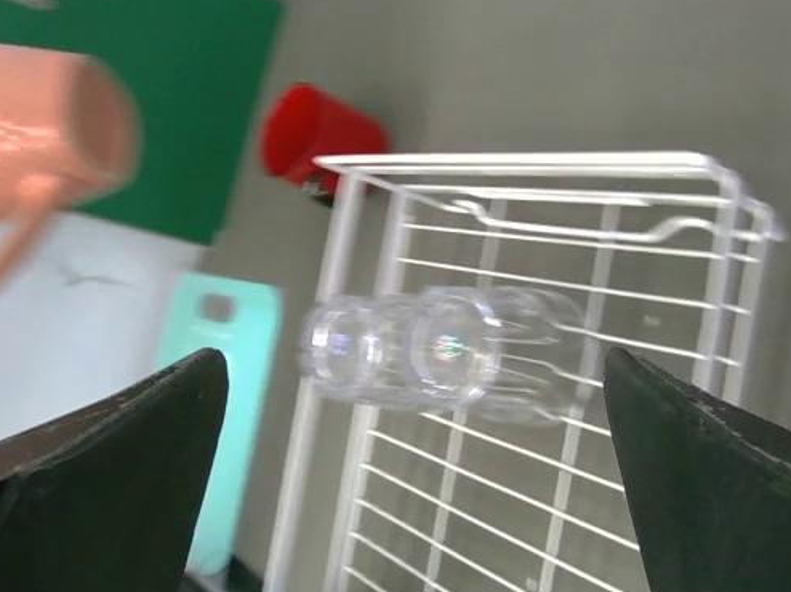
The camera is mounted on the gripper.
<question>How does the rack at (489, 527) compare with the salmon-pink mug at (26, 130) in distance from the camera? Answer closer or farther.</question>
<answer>farther</answer>
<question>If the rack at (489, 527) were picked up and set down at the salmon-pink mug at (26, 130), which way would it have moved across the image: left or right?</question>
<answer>left</answer>
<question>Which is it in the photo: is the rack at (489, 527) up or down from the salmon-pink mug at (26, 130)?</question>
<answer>down</answer>
